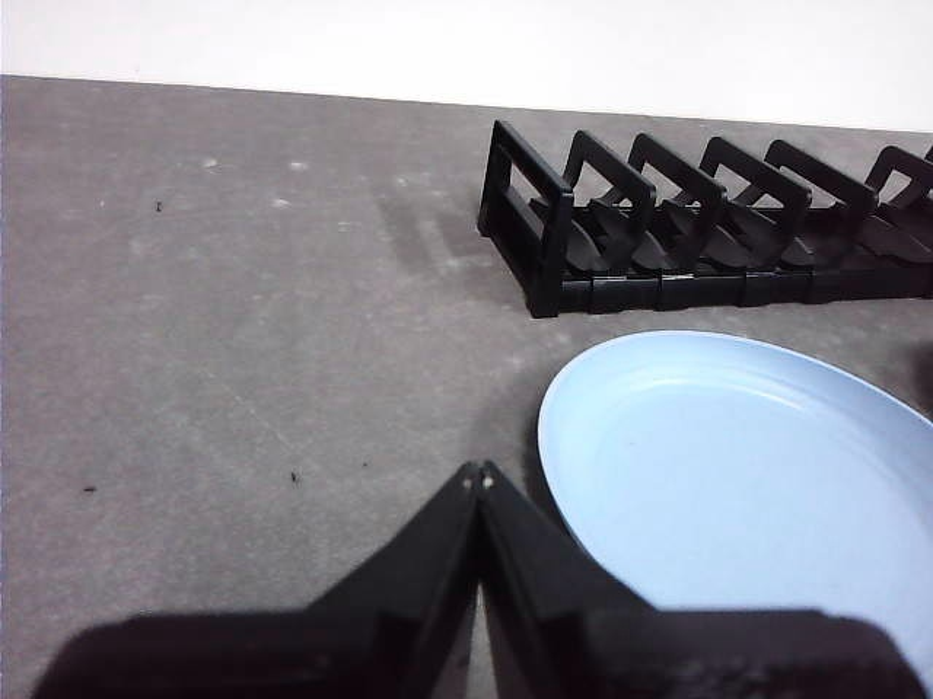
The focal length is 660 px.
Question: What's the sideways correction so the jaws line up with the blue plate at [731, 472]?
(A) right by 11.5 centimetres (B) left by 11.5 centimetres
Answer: (A)

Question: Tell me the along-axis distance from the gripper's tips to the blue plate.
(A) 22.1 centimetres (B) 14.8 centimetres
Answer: (B)

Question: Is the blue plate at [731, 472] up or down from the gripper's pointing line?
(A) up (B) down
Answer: (B)

